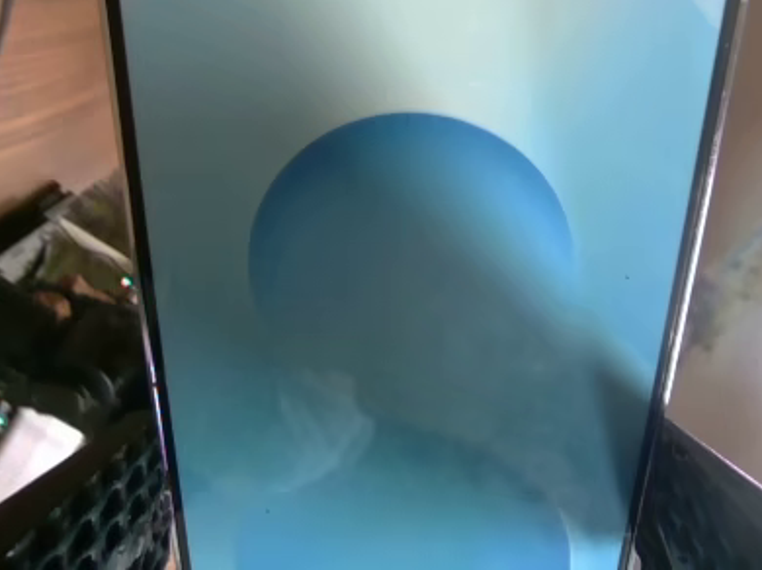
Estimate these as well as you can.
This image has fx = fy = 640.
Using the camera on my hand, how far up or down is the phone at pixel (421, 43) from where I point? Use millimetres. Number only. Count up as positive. 59
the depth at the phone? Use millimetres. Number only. 69
